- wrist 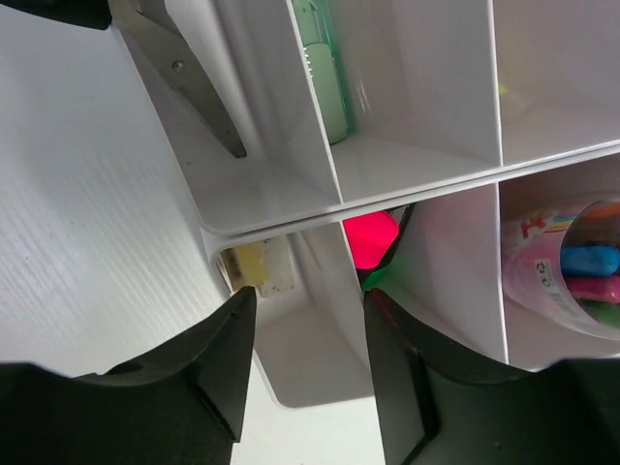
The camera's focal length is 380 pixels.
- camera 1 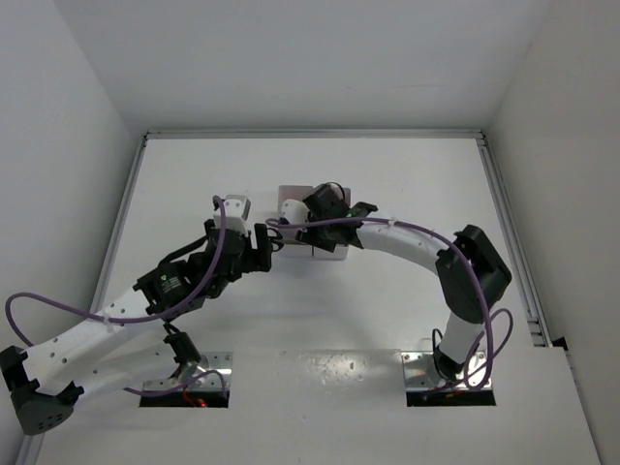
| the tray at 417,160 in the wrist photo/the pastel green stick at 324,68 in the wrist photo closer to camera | The tray |
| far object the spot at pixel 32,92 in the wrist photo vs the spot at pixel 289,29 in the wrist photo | The spot at pixel 32,92 in the wrist photo |
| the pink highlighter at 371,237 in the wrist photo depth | 14.9 cm |
